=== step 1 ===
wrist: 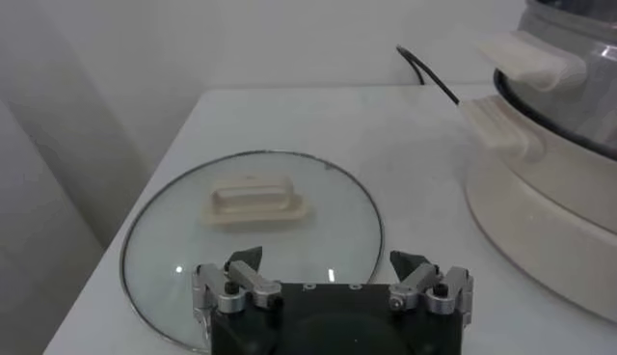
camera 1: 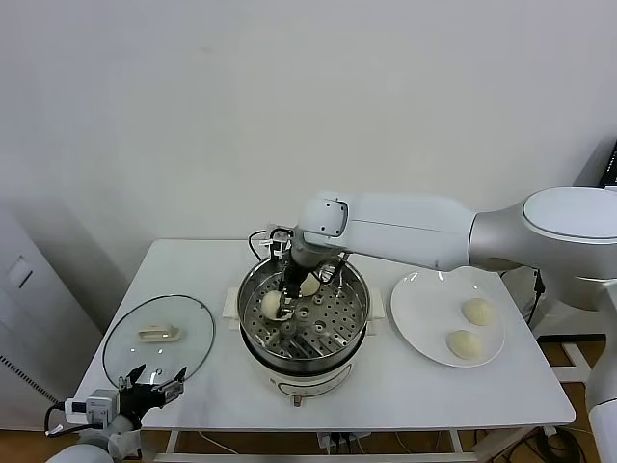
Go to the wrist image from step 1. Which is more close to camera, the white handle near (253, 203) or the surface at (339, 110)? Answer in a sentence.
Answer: The white handle near (253, 203) is the nearer one.
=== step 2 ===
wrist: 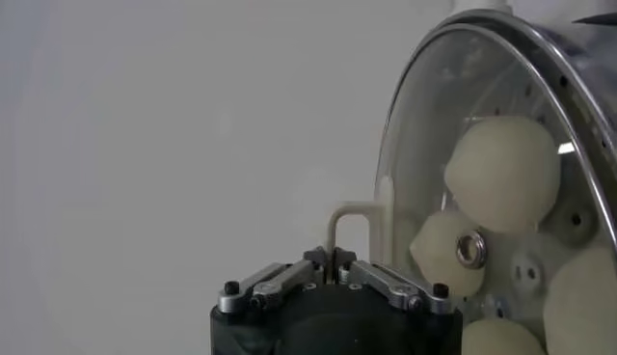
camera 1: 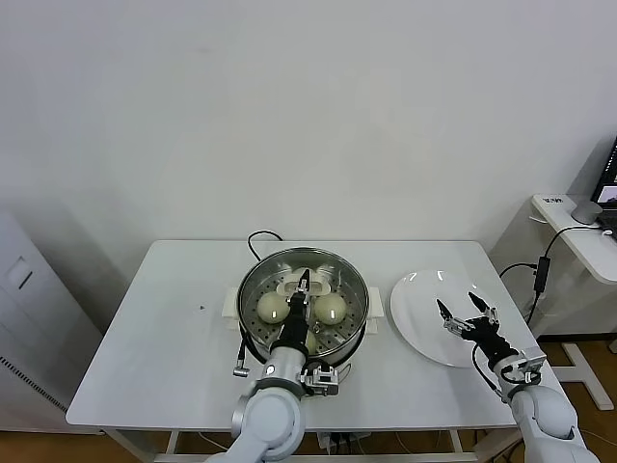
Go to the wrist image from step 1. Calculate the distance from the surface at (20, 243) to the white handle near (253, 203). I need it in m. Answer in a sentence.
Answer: It comes to 0.475 m.
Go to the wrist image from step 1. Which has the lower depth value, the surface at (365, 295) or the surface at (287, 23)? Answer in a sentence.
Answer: The surface at (365, 295) sits closer.
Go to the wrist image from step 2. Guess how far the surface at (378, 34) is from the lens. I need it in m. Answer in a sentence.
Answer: The depth is 0.607 m.
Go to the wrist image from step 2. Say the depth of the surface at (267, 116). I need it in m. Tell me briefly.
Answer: 0.570 m or so.
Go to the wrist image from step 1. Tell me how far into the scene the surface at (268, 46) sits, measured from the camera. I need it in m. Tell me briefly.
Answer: Maybe 0.592 m.
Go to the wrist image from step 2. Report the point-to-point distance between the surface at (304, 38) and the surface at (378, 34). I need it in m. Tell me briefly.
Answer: Straight line: 0.144 m.
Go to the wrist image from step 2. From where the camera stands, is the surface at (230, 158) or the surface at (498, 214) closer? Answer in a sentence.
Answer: The surface at (498, 214) is closer.
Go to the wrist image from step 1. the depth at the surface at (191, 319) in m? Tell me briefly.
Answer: Approximately 0.273 m.
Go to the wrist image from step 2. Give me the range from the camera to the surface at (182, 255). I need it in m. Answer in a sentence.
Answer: The depth is 0.540 m.
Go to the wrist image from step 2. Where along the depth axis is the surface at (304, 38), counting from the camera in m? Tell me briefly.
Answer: Close to 0.592 m.
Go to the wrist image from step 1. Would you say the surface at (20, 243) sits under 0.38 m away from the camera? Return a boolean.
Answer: false
